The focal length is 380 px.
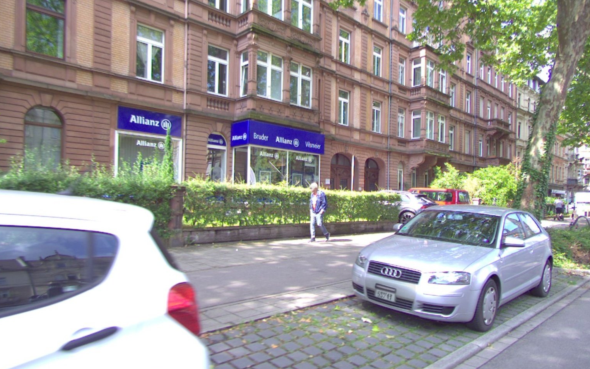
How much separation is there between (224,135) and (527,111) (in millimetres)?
44409

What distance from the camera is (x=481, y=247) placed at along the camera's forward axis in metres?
4.82

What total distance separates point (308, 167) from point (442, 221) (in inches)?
627

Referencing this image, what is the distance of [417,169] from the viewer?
2999 cm

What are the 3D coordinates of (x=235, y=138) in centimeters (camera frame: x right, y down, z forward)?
(-272, -201, 1744)

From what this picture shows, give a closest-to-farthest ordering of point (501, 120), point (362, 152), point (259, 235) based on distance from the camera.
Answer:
point (259, 235)
point (362, 152)
point (501, 120)

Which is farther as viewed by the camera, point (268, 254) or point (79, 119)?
point (79, 119)

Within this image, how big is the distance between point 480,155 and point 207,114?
99.5 ft

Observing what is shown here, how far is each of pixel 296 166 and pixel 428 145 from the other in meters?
12.4

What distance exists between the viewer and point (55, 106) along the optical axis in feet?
42.9

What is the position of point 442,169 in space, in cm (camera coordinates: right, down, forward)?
(1240, -116, 3255)

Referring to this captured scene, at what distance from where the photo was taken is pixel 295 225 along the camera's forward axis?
40.6 ft

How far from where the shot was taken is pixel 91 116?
13820 mm

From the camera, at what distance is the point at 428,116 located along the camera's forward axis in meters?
28.7

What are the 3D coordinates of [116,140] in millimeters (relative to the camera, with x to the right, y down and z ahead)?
(-6732, -1591, 14424)

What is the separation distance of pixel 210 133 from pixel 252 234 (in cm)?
759

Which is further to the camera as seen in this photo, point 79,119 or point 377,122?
point 377,122

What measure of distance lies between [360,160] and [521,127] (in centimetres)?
3287

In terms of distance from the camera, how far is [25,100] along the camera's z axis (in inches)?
491

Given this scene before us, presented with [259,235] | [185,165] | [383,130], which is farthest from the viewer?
[383,130]

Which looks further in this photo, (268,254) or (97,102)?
(97,102)

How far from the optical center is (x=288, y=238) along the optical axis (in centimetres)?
1202

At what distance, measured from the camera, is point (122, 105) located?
574 inches
